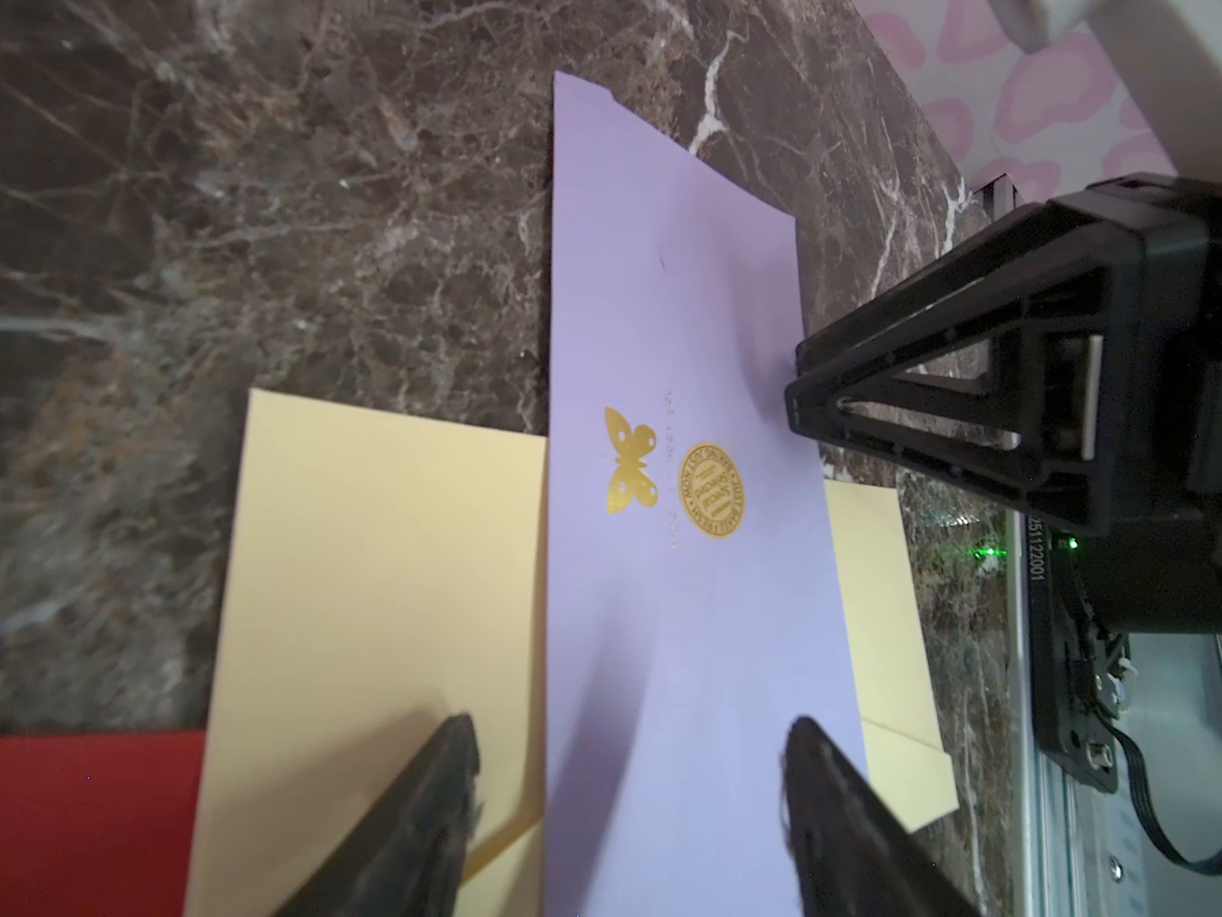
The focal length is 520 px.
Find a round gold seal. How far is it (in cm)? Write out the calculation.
Pixel: (712, 490)
Opposite edges: (695, 446), (728, 535)
Size in pixels = sqrt((728 - 695)^2 + (535 - 446)^2) = 95 px
Real size: about 2.6 cm
Distance from the camera = focal length * real size / size in pixels = 520 * 2.6 / 95 = 14.2 cm
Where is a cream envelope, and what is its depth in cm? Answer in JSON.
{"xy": [383, 613], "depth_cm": 9.5}
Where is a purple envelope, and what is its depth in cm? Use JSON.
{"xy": [697, 644], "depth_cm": 13.4}
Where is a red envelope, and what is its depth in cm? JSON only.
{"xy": [43, 825], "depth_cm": 6.8}
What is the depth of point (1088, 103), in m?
0.390
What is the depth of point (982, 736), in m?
0.216
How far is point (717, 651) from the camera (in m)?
0.138
